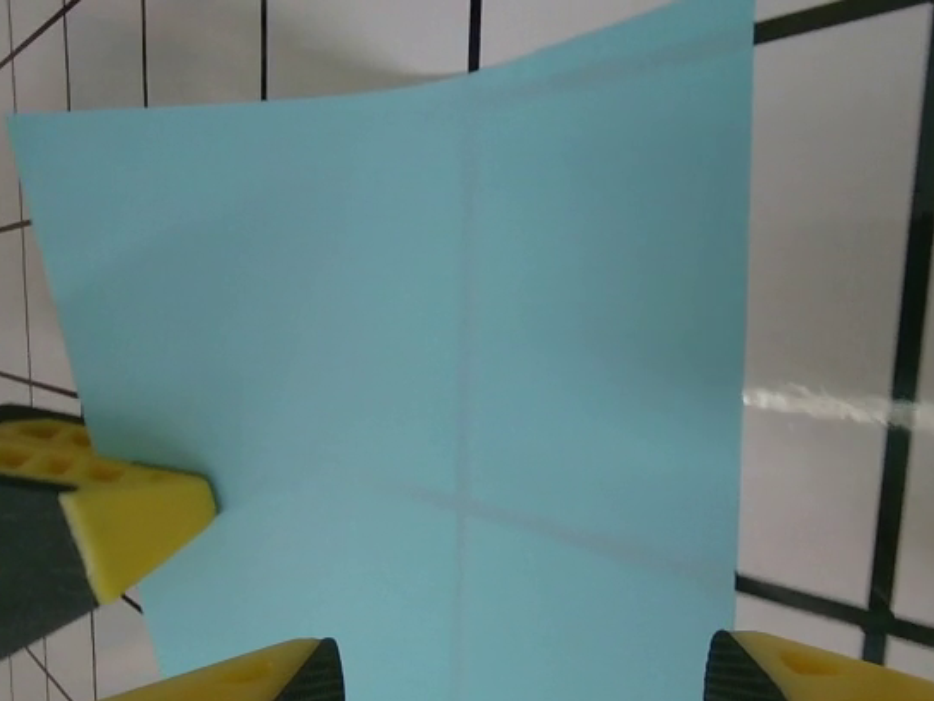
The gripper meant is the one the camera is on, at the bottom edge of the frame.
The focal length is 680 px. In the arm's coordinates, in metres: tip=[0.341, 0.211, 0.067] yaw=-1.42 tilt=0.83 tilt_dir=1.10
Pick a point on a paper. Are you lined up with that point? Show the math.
Paper: pixel (431, 318)
Where the gripper would land if lowered straight down: (707, 586)
Gap right in the image ≈ -0.076 m
Gap up in the image ≈ 0.059 m
Image right, in the arm's axes = (cos(yaw), sin(yaw)) = (cos(-1.42), sin(-1.42)) = (0.150, -0.989)
Image up, in the arm's axes = (-sin(yaw), cos(yaw)) = (0.989, 0.150)
Move = gap right × image right + gap up × image up = -0.076 × (0.150, -0.989) + 0.059 × (0.989, 0.150) = (0.047, 0.084) m
Goal = tip + move = (0.341, 0.211) + (0.047, 0.084) = (0.388, 0.295) m
Distance to move = √(0.047² + 0.084²) = 0.096 m
Lined up (within 0.02 m)? 0.096 ≥ 0.02, so no
